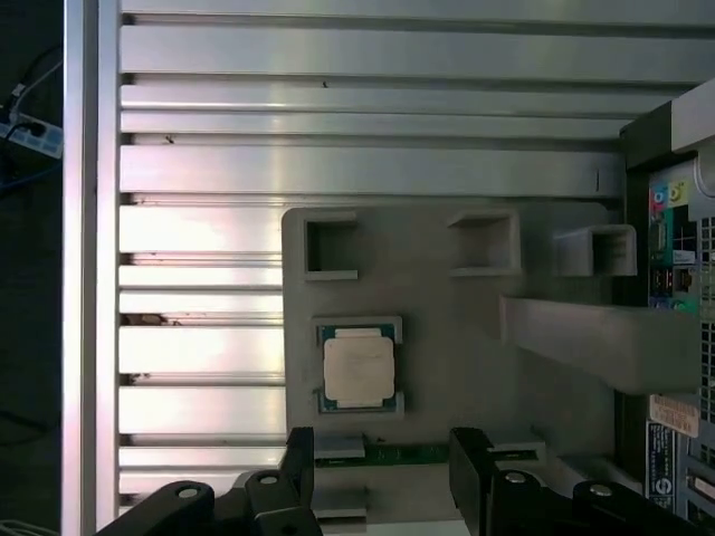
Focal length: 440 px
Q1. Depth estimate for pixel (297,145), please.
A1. Close to 29.0 centimetres.

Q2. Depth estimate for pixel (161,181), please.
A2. Close to 28.7 centimetres.

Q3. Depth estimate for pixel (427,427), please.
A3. Close to 28.5 centimetres.

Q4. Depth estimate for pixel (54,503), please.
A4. Close to 107.4 centimetres.

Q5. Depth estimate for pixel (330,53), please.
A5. Close to 29.0 centimetres.

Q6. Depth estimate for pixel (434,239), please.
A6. Close to 28.5 centimetres.

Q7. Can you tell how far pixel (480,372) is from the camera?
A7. That's 28.6 centimetres.

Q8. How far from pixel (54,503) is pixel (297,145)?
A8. Around 123.5 centimetres, point to point.

